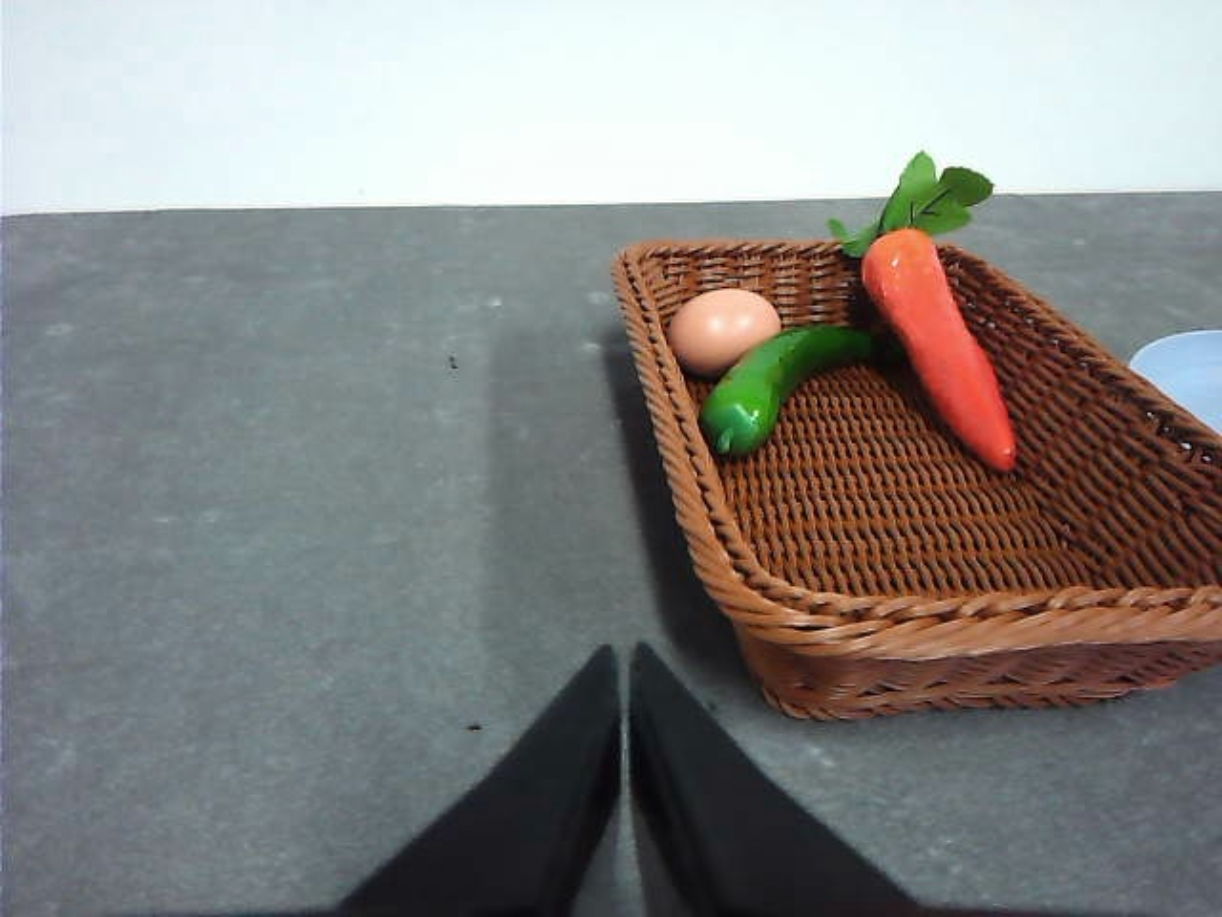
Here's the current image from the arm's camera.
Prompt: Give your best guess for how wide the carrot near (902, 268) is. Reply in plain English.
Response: My estimate is 30 millimeters.

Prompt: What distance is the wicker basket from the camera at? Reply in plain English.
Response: Its depth is about 318 millimeters.

